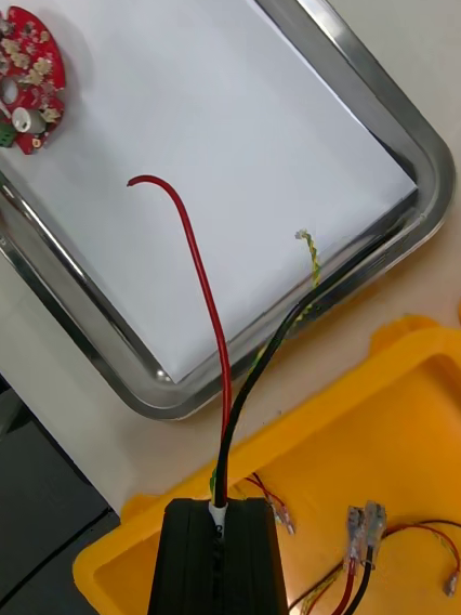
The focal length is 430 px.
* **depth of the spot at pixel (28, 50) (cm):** 28.2
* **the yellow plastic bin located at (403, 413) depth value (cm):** 29.5
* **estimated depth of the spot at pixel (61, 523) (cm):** 120.8
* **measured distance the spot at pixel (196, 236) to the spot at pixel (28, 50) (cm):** 17.0
